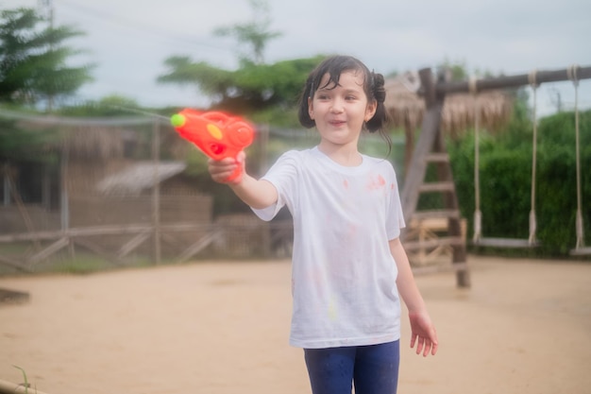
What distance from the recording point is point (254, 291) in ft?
24.7

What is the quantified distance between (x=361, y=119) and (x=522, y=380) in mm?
2325

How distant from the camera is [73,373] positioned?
3.77m

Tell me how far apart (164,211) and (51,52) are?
437 centimetres

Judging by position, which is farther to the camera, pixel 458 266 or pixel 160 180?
pixel 160 180

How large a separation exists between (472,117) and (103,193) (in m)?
6.07

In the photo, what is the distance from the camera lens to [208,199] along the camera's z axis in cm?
1159

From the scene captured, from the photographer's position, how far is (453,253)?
23.7ft

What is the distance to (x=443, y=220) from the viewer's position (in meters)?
10.6

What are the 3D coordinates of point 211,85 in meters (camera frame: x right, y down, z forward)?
(-2.27, -3.00, 18.12)

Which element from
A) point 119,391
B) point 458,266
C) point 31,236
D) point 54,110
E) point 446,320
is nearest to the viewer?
point 119,391

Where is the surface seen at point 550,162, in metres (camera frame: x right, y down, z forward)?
(4.01, -0.55, 10.58)

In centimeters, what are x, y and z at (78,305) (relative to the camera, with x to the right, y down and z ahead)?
(-210, 105, 652)

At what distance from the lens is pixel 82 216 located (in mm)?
10367

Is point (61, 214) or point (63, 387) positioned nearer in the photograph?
point (63, 387)

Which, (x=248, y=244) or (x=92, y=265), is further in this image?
(x=248, y=244)

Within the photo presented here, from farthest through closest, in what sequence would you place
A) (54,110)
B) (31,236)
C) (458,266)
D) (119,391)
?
(54,110), (31,236), (458,266), (119,391)

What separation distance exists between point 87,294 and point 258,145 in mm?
5263

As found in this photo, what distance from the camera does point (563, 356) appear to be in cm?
413

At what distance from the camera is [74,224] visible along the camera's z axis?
33.7 feet

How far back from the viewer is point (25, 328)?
209 inches

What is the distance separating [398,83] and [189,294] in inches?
172

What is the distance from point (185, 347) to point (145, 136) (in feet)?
33.1
